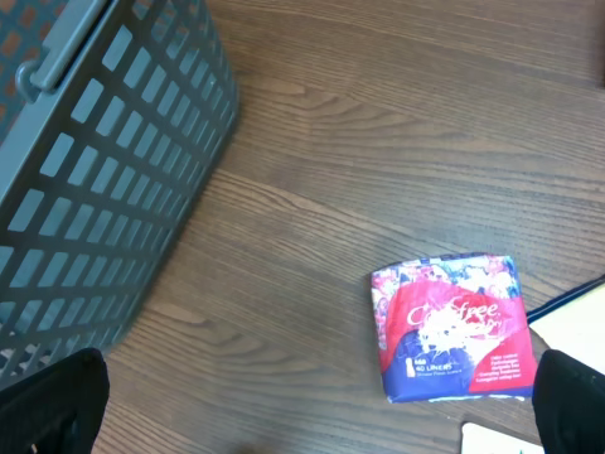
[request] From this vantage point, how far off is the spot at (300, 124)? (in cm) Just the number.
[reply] 46.8
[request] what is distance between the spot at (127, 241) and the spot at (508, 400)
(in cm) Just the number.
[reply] 38.0
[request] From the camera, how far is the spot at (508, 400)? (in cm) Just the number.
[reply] 38.3
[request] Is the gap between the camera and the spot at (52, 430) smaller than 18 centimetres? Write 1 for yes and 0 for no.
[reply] 1
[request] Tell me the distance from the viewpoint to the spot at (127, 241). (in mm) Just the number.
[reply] 353
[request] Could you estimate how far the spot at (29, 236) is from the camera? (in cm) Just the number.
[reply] 25.0
